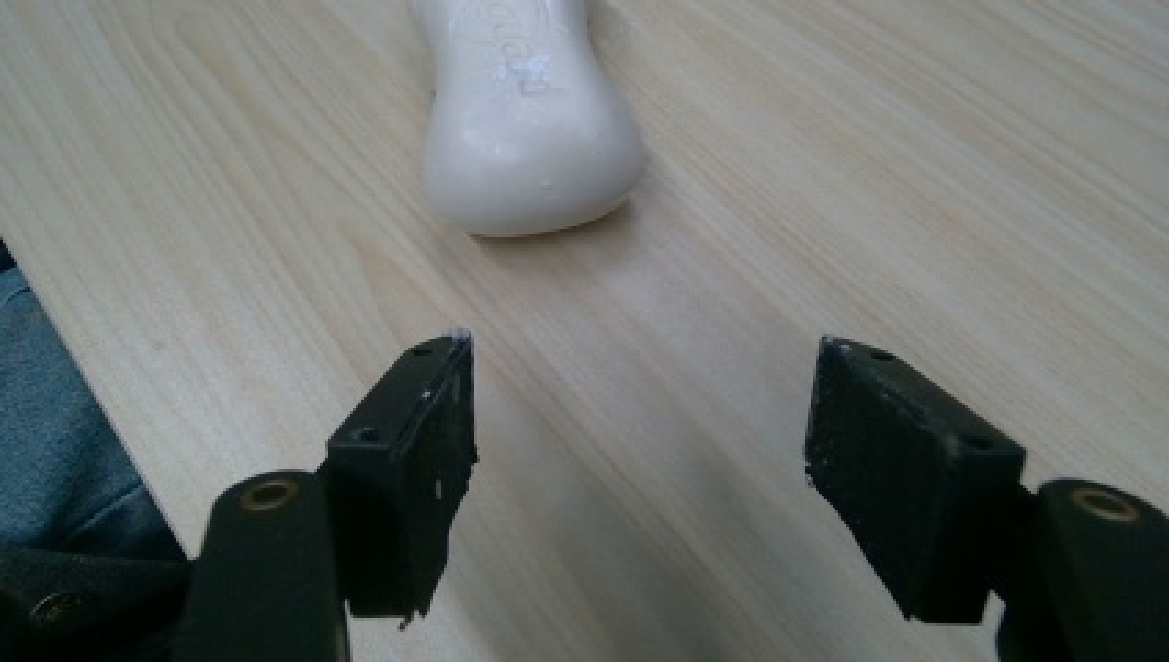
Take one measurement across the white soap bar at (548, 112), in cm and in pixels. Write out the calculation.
Physical size ≈ 4.5 cm
Edge pixels: (432, 120), (628, 108)
Apparent size = √((628 - 432)² + (120 - 108)²) = 196 px
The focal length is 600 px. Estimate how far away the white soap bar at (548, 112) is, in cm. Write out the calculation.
Distance from the camera = focal length · physical size / apparent size = 600 · 4.5 / 196 = 13.8 cm
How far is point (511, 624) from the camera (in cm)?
12.0
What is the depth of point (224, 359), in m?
0.14
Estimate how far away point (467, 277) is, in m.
0.15
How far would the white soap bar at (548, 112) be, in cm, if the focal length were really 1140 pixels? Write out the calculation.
Distance from the camera = focal length · physical size / apparent size = 1140 · 4.5 / 196 = 26.2 cm
